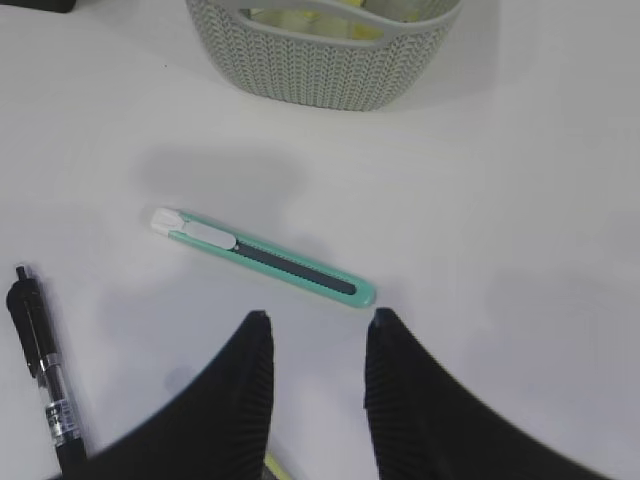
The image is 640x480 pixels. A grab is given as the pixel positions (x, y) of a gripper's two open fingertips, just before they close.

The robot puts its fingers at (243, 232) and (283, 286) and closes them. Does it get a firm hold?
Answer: No

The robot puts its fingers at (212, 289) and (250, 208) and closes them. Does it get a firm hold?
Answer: Yes

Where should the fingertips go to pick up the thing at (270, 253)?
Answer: [[248, 290], [276, 228]]

